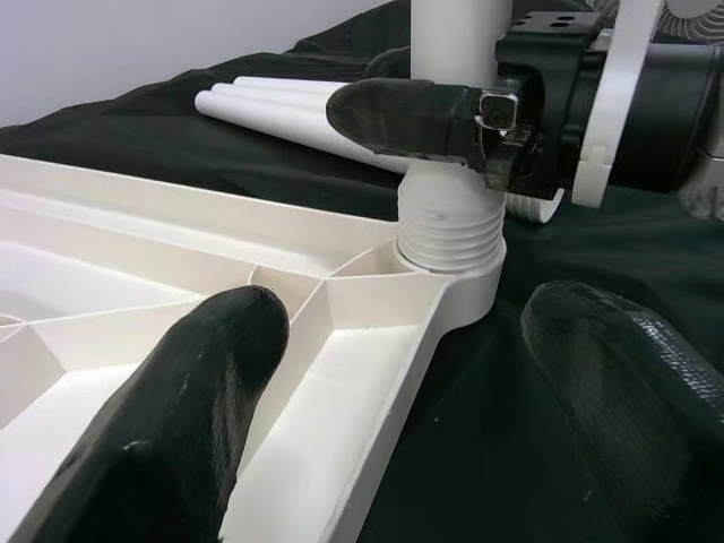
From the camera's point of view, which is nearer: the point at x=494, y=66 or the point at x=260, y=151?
point at x=494, y=66
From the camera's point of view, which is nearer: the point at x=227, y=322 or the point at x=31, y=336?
point at x=227, y=322
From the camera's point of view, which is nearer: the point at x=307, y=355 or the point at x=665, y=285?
point at x=307, y=355
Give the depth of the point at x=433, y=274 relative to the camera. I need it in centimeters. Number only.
21.1
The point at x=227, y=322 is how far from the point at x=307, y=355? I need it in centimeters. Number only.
12.8
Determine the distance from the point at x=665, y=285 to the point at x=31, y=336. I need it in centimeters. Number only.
30.2
